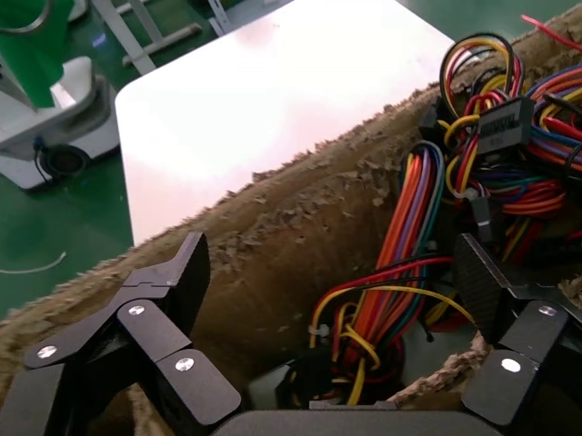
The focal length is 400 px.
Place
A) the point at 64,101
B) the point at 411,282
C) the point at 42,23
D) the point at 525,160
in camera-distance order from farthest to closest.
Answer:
1. the point at 64,101
2. the point at 42,23
3. the point at 411,282
4. the point at 525,160

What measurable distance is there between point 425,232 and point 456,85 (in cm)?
6.6

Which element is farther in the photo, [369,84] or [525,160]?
[369,84]

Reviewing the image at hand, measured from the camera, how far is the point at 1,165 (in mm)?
1778

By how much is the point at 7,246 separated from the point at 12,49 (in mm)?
987

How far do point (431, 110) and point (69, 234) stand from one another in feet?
6.072

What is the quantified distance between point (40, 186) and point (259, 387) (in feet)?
6.960

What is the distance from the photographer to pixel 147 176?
679 millimetres

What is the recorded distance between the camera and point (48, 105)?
4.346 ft

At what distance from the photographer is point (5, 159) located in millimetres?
1765

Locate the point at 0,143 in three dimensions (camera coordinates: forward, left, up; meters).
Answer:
(1.637, 1.174, 0.300)

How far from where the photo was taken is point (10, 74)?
146.3 cm

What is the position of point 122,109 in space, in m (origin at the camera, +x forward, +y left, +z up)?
(0.836, 0.349, 0.226)

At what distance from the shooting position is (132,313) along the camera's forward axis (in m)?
0.101

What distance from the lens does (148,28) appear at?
8.074 ft

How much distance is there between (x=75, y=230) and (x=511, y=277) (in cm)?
188.8

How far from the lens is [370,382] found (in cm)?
17.3

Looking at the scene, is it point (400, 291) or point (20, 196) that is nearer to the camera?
point (400, 291)

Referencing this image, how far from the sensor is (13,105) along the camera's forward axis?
5.377ft

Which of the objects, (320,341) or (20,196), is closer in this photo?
(320,341)

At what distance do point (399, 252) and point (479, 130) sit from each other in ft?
0.190

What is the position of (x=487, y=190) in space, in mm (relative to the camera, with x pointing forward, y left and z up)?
(146, -74, 10)

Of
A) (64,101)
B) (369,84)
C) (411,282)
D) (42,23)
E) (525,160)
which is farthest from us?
(64,101)
